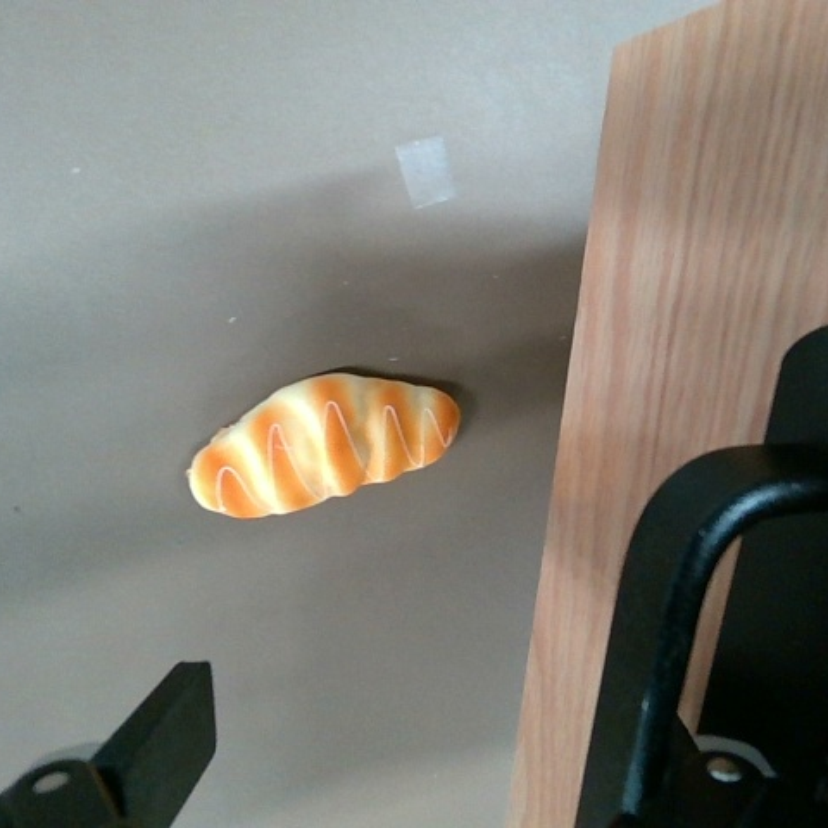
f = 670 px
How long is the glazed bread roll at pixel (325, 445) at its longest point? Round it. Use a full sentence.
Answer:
The span of the glazed bread roll at pixel (325, 445) along its longest direction is 14 cm.
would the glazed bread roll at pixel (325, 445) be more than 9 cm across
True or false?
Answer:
False
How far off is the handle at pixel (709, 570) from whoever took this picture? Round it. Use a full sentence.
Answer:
The handle at pixel (709, 570) has a depth from the camera of 10 cm.
